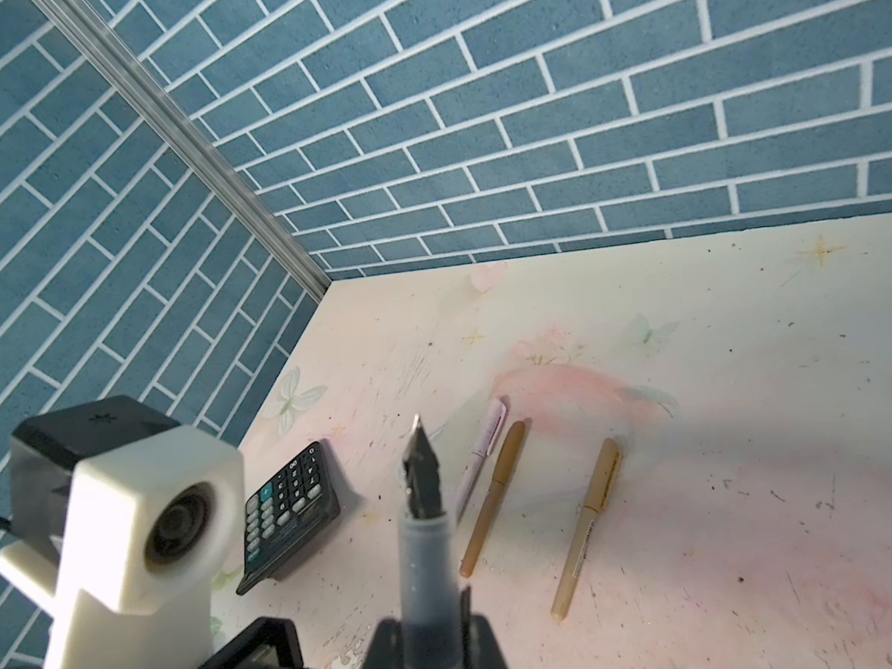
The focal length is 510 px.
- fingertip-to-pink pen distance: 42.0 cm
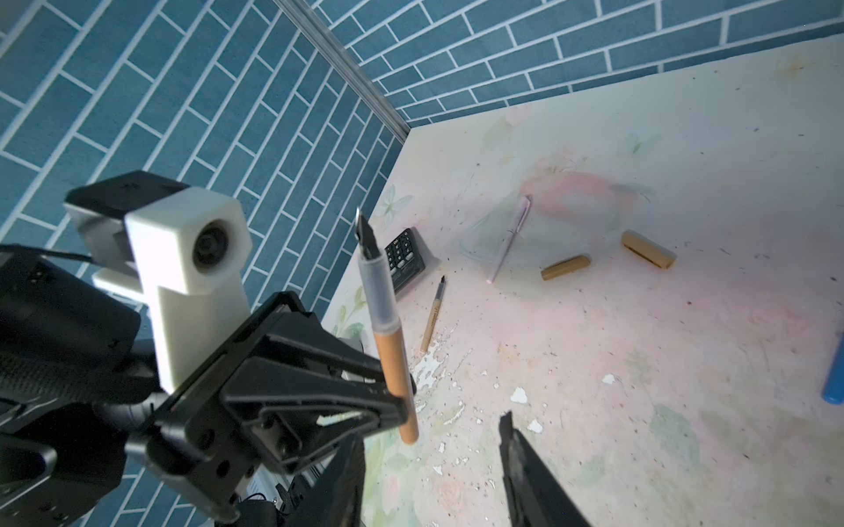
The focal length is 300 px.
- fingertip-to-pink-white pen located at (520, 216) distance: 41.1 cm
